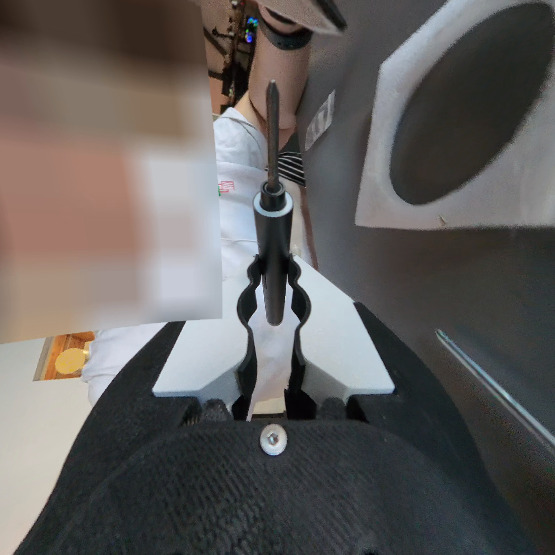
The surface at (331, 60) and the black screwdriver @ (270, 258) sit about 297 mm from each other.
From the viewpoint of this photo, the black screwdriver @ (270, 258) is 116 mm away.
The surface at (297, 178) is at a depth of 392 mm.
Along the optical axis, the surface at (56, 418) is offset behind the surface at (170, 332) by 1524 mm.
From the lens, the surface at (378, 251) is about 183 mm away.
